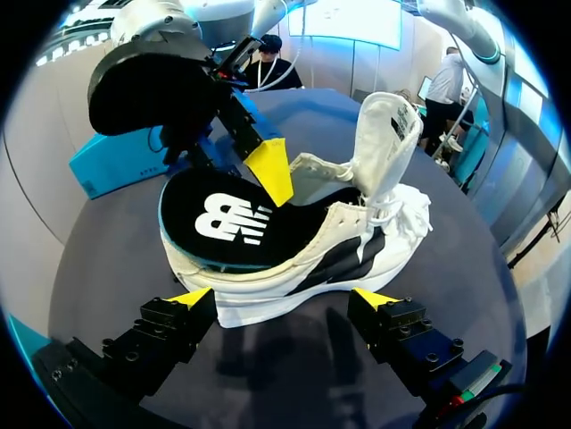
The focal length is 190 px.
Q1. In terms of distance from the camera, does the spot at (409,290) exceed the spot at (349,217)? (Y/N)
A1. Y

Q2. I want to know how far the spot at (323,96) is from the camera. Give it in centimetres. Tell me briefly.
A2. 69.1 centimeters or so.

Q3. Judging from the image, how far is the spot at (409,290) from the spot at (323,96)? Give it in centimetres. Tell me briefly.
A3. roughly 80.6 centimeters

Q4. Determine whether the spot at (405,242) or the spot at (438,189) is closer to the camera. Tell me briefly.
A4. The closer one is the spot at (405,242).

